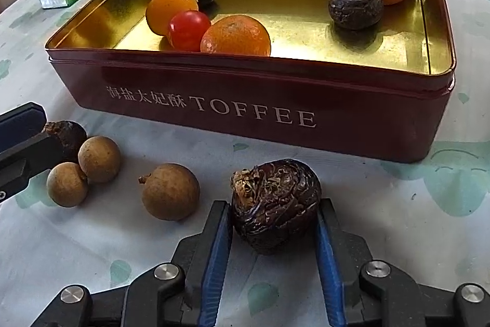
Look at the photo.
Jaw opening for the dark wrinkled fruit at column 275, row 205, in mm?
33 millimeters
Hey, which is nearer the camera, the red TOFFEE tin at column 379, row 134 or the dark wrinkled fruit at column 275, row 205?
the dark wrinkled fruit
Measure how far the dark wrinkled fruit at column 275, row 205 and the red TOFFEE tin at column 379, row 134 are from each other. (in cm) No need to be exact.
5 centimeters
